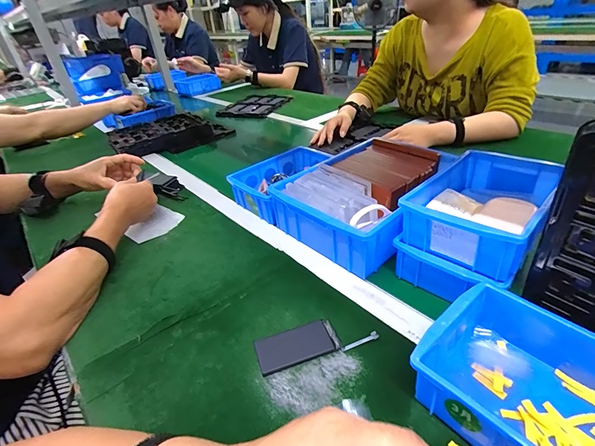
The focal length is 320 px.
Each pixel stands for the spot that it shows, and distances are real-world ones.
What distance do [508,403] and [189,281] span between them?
0.399 m

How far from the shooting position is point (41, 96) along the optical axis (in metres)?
1.960

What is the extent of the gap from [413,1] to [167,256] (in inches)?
33.11

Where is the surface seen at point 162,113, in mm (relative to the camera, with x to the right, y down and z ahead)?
(-495, -401, 1179)

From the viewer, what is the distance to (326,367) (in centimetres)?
33.8

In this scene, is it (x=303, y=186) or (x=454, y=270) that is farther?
(x=303, y=186)

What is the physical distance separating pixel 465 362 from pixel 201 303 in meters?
0.318

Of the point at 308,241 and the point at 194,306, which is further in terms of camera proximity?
the point at 308,241

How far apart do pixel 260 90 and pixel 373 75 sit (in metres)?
0.738

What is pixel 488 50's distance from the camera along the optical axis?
31.01 inches

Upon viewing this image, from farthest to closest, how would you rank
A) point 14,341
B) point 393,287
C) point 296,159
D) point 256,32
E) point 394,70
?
point 256,32
point 394,70
point 296,159
point 393,287
point 14,341

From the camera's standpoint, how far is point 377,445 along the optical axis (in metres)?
0.161

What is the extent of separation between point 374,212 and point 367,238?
0.271 ft

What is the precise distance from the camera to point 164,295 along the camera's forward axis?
0.449m

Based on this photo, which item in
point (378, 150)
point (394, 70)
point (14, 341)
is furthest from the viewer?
point (394, 70)

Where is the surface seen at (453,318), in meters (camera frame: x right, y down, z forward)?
(0.146, 0.090, 0.300)

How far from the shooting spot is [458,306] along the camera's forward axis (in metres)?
0.312

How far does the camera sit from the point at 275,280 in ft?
1.503

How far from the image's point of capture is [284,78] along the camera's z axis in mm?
1582

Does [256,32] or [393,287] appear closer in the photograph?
[393,287]

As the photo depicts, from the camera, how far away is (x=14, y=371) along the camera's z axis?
0.351 m

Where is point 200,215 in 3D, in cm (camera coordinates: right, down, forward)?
(-19.1, -1.4, 63.2)

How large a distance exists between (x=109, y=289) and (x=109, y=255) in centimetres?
4.9
